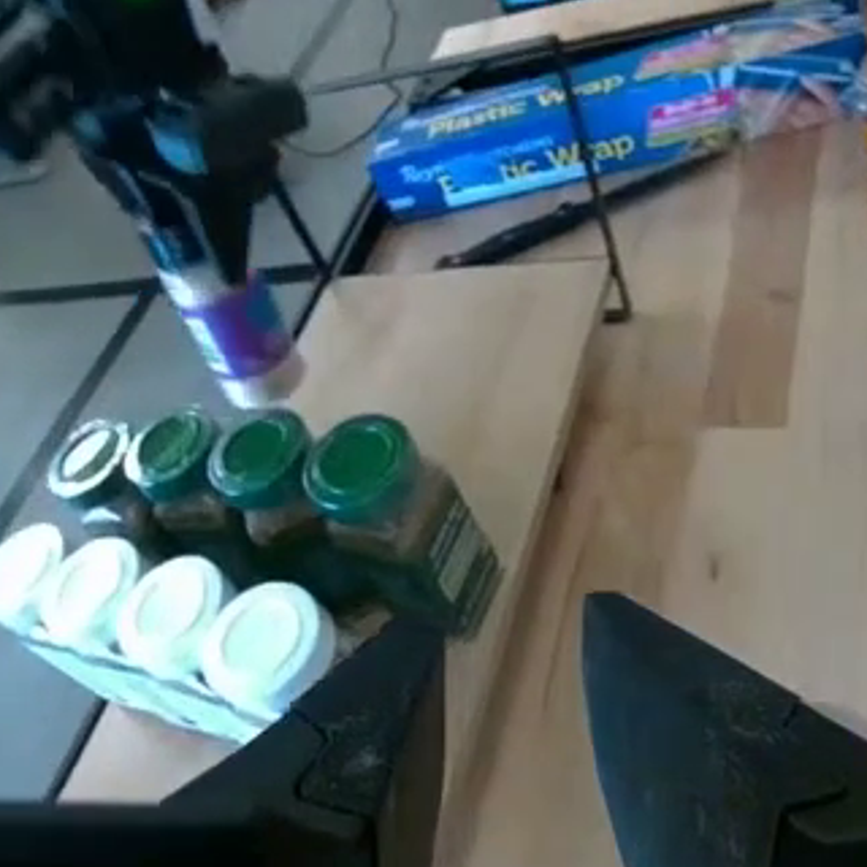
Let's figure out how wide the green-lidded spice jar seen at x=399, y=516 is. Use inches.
About 1.8 in
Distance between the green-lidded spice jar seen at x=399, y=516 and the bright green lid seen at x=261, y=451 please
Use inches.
About 2.6 in
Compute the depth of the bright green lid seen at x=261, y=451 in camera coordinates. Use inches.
About 13.9 in
